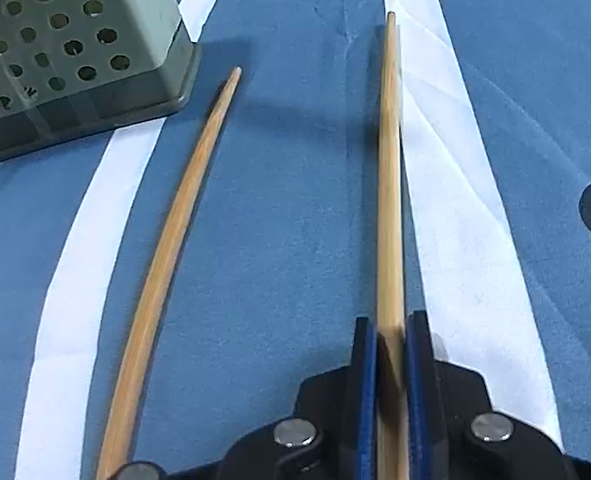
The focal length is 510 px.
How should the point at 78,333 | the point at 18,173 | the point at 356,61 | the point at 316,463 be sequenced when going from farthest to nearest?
the point at 18,173
the point at 356,61
the point at 78,333
the point at 316,463

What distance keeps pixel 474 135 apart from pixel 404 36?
0.076 m

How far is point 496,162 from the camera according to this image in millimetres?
159

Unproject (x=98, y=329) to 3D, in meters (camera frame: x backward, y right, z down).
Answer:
(-0.160, -0.066, 0.030)

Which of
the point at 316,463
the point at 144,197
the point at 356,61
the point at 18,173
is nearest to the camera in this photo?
the point at 316,463

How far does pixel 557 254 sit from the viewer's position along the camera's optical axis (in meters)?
0.132

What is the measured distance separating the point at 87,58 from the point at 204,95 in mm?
58

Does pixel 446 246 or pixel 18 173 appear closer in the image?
pixel 446 246

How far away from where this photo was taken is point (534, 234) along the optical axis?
0.454 feet

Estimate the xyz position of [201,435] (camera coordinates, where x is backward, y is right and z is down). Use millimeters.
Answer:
(-129, -27, 52)

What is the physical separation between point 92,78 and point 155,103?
32 mm

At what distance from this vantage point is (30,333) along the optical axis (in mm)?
166

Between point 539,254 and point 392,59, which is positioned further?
point 392,59

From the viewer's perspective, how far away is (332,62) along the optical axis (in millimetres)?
217

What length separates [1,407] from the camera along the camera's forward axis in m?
0.150

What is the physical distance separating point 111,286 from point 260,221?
58 mm

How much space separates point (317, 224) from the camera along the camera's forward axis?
6.38 inches

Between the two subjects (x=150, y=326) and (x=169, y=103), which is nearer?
(x=150, y=326)

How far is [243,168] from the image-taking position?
0.616ft

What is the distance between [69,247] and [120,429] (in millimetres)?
83

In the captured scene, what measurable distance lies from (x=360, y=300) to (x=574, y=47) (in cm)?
15.2

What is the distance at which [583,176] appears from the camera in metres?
0.146

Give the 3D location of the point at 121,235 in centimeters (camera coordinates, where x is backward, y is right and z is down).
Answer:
(-18.3, -6.6, -0.1)
